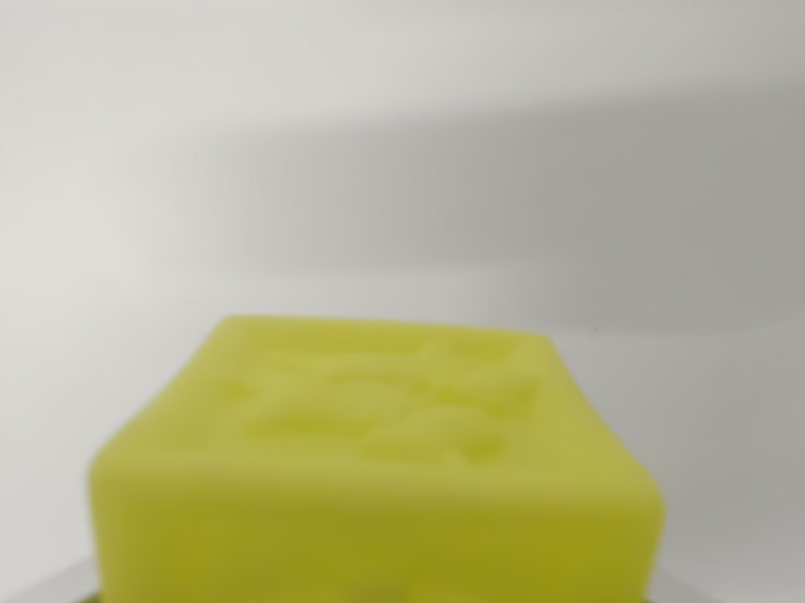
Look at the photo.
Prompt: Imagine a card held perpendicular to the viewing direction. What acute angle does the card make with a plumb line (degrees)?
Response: 75

